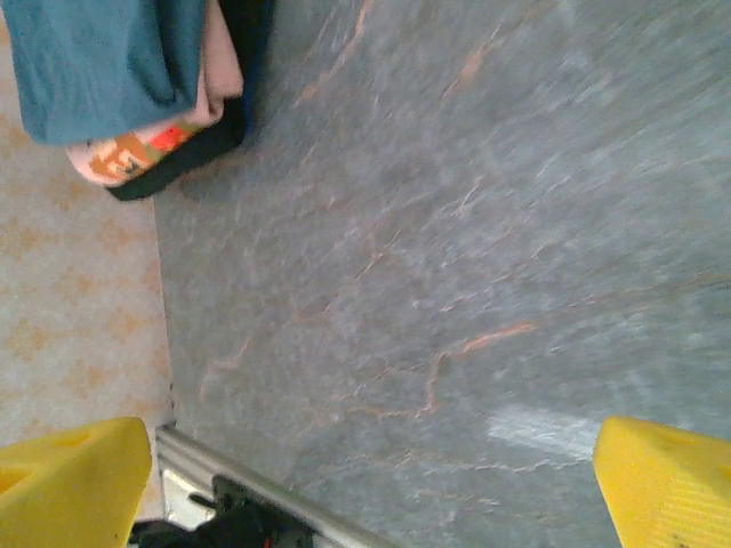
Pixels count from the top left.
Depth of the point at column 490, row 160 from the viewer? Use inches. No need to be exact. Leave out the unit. 11
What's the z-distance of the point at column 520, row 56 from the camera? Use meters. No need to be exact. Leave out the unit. 0.26
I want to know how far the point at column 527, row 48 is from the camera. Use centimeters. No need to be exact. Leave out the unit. 26
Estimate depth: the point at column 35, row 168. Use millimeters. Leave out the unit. 634
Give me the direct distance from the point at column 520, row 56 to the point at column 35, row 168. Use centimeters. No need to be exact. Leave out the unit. 68
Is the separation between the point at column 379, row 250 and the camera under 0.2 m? nope
